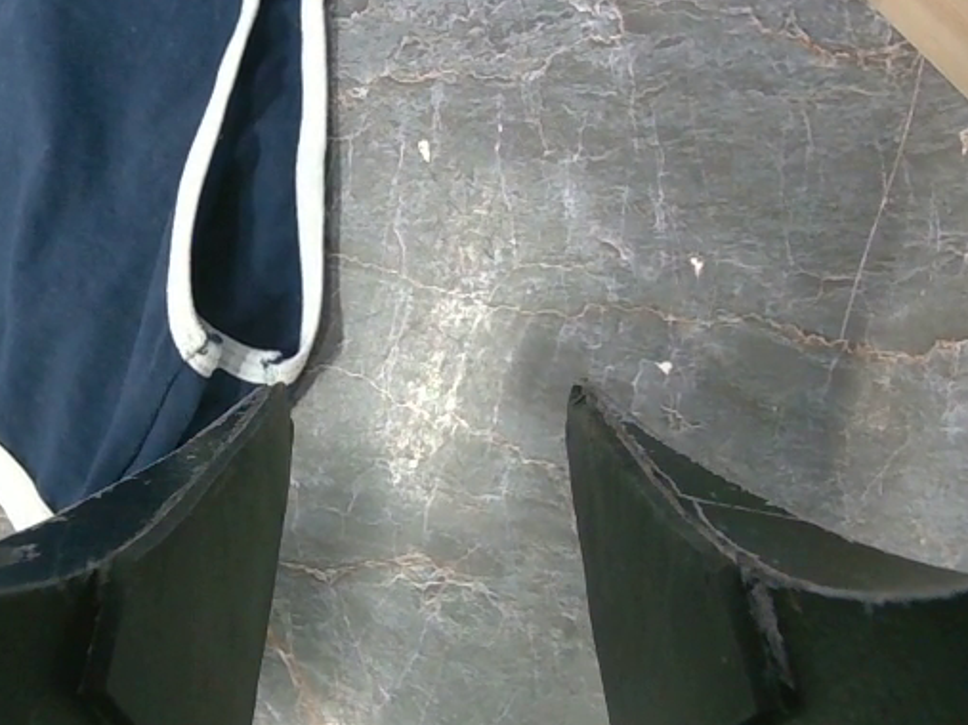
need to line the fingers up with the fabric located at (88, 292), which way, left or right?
left
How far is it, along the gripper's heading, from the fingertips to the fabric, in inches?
2.8 inches
